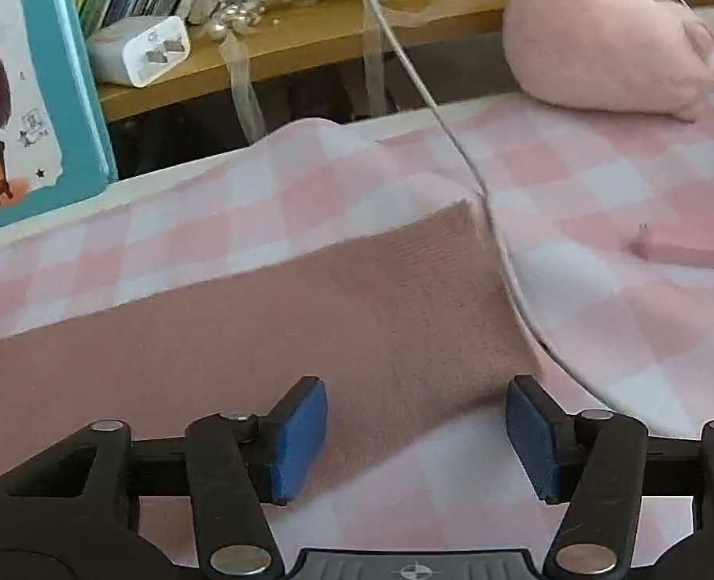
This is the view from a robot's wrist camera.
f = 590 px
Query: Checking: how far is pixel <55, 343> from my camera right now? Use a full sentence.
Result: Pixel <55, 343> has a depth from the camera of 8.1 inches.
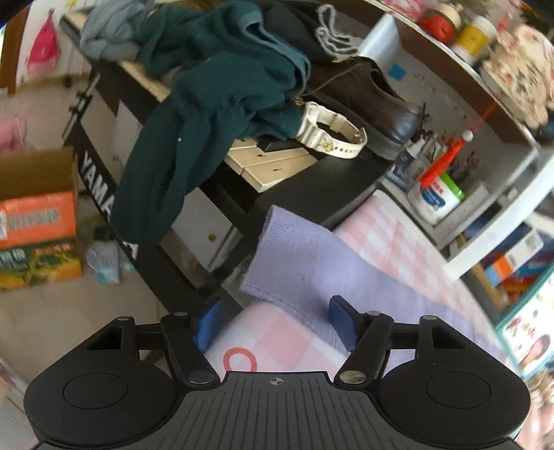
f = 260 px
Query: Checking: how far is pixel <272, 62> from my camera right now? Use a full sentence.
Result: Pixel <272, 62> has a depth from the camera of 8.3 inches.
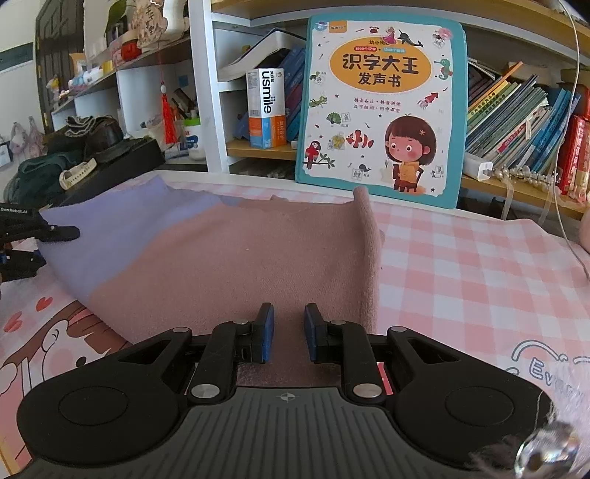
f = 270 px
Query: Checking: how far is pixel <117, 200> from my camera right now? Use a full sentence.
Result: Pixel <117, 200> has a depth from the camera of 11.5 inches.
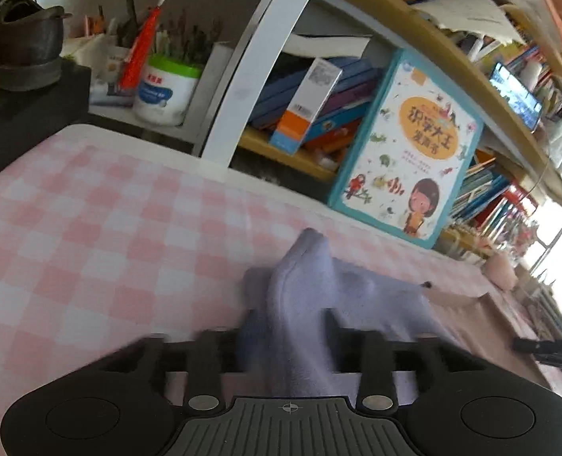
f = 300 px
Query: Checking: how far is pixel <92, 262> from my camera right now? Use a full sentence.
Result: Pixel <92, 262> has a depth from the camera of 6.6 inches.
